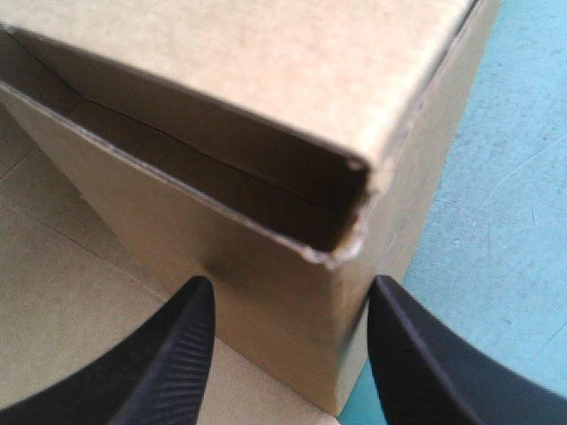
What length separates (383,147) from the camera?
7.4cm

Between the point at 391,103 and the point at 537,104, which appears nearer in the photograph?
the point at 391,103

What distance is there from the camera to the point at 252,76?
0.083 metres

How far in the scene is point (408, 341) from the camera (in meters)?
0.087

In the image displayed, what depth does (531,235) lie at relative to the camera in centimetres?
25.6

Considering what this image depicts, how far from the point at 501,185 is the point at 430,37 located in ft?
0.726

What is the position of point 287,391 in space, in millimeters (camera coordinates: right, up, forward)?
(3, -106, 234)

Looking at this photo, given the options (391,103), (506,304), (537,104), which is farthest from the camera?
(537,104)

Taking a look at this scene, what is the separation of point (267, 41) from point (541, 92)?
0.279 metres

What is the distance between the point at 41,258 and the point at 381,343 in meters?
0.258

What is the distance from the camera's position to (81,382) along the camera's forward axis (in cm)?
7.1

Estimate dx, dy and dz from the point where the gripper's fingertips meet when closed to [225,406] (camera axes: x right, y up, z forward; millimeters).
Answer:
(-32, -82, 112)

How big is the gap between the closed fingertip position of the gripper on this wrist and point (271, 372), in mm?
120

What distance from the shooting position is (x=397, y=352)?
0.309 ft

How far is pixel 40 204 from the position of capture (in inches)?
12.17

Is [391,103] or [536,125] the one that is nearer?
[391,103]

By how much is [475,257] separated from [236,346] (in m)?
0.145

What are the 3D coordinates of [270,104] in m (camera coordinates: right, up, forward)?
(-0.002, 0.016, 0.080)

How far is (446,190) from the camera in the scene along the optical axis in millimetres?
276

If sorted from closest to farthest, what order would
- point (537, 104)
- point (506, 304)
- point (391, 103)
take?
1. point (391, 103)
2. point (506, 304)
3. point (537, 104)

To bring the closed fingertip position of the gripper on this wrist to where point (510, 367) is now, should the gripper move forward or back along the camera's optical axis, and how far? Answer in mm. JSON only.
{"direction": "forward", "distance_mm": 104}

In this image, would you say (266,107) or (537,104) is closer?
(266,107)

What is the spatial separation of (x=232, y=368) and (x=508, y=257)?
168 millimetres

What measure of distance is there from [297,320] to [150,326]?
38mm

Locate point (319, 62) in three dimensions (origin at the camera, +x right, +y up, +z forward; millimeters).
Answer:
(7, 24, 82)

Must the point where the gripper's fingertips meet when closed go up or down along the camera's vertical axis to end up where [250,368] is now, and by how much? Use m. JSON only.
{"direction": "down", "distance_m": 0.065}

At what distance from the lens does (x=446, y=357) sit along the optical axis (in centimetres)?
7.9
